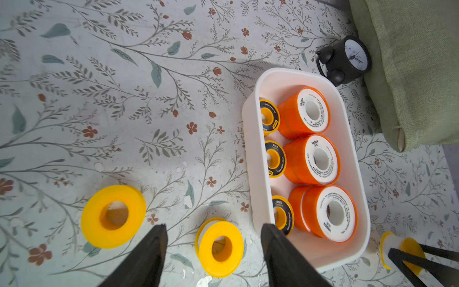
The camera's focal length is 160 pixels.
need width of the orange spool at (305, 110)
Write numbers in words. -> Eight centimetres
Estimate depth: the white storage box at (279, 83). Write numbers in words. -> Twenty-six centimetres
Which is farther away in this picture, the orange spool at (305, 110) or the yellow spool at (106, 234)? -> The orange spool
